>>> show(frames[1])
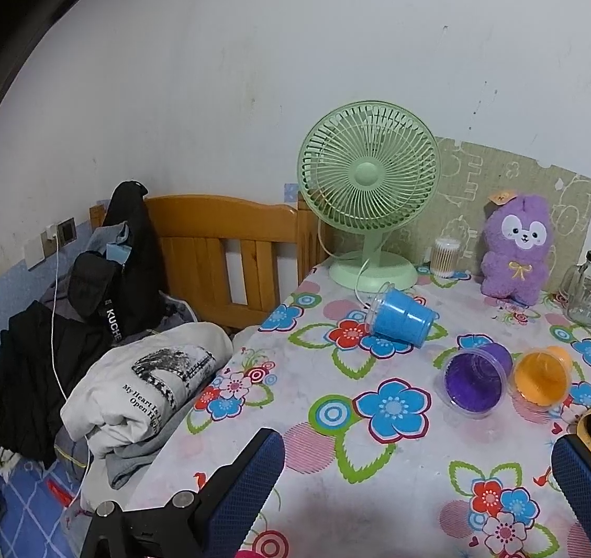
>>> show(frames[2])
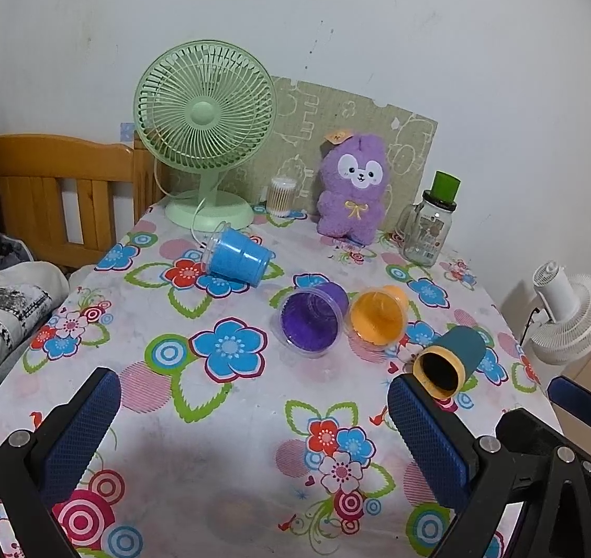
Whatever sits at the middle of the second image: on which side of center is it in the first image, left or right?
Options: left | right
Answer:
right
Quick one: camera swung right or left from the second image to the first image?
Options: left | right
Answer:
left
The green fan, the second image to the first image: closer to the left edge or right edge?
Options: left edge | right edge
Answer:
right edge
